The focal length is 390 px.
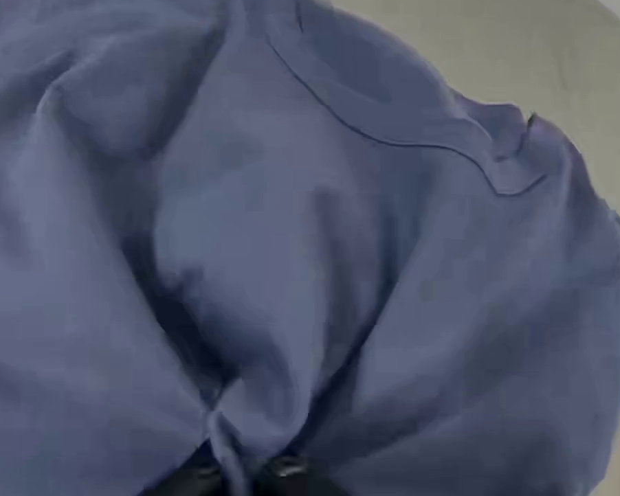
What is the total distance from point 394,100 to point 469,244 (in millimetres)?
74

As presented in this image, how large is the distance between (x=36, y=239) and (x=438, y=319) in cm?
12.8

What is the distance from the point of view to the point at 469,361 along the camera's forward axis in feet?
0.415

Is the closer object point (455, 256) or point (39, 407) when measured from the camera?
point (39, 407)

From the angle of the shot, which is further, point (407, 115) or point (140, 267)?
point (407, 115)

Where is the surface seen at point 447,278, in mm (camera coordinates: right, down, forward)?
(48, 10, 131)

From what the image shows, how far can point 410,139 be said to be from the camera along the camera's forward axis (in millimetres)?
158

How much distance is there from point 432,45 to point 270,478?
0.240 m

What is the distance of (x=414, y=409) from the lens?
0.117 m

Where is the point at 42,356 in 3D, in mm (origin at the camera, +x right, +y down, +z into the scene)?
(-75, 30, 89)

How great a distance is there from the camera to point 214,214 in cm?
11.8

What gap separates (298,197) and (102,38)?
11.7cm

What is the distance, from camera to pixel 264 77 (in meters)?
0.155

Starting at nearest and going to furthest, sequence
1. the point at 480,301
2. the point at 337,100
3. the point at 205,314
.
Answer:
the point at 205,314
the point at 480,301
the point at 337,100

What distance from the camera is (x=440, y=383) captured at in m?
0.120

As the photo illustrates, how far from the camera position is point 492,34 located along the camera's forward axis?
25.4cm

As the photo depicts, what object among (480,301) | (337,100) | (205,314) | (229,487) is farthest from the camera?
(337,100)

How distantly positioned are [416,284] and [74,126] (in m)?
0.128

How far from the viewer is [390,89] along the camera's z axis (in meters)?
0.173

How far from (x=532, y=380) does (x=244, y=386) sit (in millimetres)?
107

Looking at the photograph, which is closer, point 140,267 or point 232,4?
point 140,267

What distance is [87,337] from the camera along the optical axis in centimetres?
9.1

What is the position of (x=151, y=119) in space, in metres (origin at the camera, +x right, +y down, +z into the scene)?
(-0.057, -0.049, 0.132)
